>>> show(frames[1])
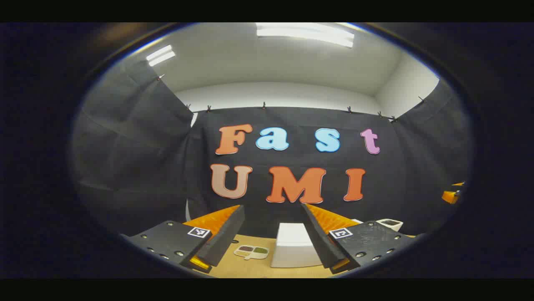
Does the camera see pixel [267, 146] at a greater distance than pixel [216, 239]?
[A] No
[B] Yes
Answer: B
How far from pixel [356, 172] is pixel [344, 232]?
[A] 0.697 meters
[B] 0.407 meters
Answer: A
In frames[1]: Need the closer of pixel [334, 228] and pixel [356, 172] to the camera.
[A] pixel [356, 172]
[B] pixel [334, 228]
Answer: B
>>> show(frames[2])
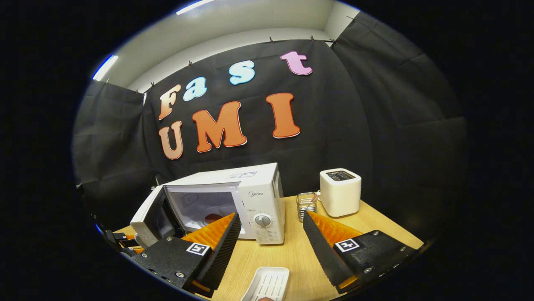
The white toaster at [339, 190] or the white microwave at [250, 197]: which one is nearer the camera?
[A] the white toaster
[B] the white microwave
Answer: B
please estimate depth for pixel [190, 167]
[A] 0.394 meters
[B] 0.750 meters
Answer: B
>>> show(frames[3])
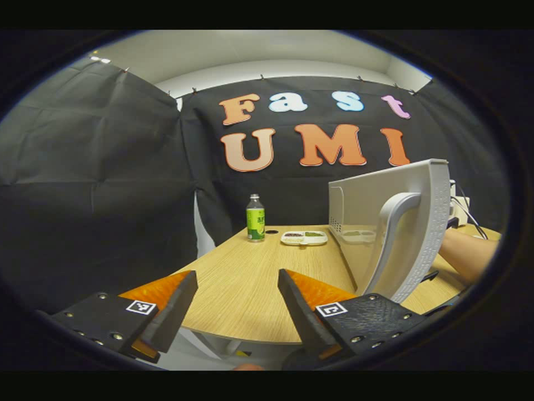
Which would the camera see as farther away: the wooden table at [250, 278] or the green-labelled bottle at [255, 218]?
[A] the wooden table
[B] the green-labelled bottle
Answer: B
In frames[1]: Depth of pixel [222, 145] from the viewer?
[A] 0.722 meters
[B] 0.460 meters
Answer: A
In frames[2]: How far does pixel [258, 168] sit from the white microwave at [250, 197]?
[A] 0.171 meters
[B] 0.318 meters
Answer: A
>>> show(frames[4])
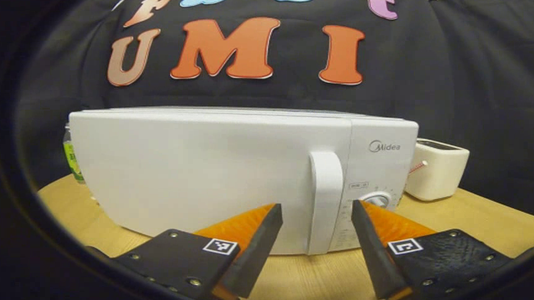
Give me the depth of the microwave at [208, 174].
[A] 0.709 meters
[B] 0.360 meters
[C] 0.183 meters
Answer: C
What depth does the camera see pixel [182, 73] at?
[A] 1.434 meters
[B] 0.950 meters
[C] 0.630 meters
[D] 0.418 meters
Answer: C
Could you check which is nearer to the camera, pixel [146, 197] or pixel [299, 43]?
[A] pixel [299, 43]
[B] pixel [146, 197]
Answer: B
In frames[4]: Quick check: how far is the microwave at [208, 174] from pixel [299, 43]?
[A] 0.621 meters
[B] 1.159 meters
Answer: A
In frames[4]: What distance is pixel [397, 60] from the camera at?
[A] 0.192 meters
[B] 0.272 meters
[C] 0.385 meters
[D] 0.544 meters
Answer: D
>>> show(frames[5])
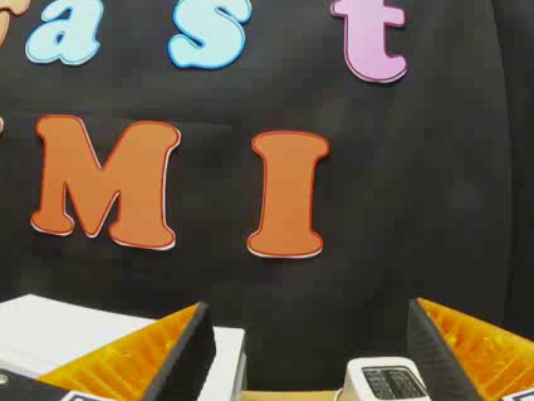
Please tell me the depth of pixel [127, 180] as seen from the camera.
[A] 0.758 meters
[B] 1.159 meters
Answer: A
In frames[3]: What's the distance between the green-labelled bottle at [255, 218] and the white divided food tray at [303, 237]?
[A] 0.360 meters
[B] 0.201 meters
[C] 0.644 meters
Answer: B
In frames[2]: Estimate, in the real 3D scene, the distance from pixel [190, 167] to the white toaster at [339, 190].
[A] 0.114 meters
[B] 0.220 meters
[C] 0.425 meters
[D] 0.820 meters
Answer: D
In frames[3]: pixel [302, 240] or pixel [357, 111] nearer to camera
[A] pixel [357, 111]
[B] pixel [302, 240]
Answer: B
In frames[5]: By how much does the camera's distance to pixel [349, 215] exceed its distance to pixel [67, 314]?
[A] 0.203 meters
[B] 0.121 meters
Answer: A
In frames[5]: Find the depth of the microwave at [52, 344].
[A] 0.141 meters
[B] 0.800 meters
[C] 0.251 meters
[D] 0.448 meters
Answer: D
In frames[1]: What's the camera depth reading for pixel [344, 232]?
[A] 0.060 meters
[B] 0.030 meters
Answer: A
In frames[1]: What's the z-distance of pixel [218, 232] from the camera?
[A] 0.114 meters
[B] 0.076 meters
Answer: B
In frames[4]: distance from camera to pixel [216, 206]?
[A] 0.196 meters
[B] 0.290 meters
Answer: A
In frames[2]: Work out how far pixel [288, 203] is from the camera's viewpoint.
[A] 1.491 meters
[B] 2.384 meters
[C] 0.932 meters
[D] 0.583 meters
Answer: D
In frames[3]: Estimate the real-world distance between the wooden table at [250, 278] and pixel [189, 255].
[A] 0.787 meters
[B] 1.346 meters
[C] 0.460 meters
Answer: A
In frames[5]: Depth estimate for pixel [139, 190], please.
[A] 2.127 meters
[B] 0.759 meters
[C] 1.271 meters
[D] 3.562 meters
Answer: B
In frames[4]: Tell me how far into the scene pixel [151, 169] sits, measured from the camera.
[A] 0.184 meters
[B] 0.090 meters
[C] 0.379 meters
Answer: A
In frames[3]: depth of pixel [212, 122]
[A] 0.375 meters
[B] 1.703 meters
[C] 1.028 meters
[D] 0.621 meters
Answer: C
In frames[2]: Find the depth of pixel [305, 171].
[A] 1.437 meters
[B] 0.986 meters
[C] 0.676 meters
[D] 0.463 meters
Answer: C
